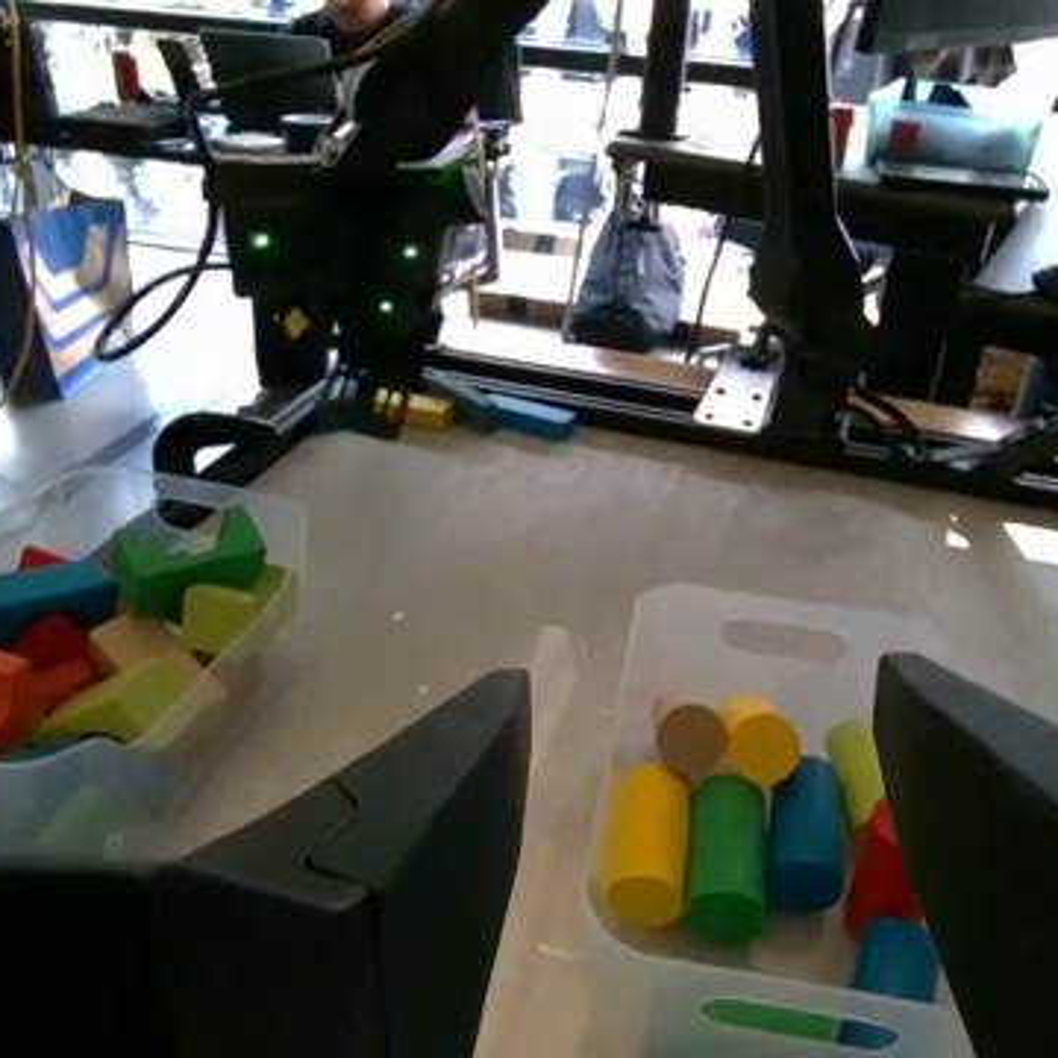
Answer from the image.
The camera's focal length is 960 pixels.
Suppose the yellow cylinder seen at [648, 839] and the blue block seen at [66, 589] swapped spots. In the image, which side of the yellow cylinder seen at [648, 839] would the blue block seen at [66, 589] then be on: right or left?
Right
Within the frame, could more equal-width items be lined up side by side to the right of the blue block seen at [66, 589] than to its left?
Yes
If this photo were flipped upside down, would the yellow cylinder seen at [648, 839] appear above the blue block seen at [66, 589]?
Yes
